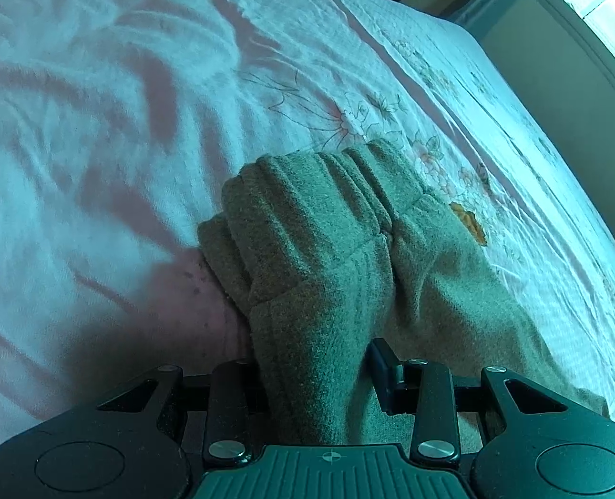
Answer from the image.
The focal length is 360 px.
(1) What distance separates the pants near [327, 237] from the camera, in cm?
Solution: About 12 cm.
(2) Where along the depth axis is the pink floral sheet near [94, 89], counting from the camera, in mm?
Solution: About 154 mm.
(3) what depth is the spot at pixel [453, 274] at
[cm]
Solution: About 19 cm.
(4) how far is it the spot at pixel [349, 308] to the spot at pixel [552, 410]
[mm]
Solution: About 70 mm.
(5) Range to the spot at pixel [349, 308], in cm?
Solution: About 11 cm.
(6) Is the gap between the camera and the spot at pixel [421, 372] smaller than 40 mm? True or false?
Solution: False.
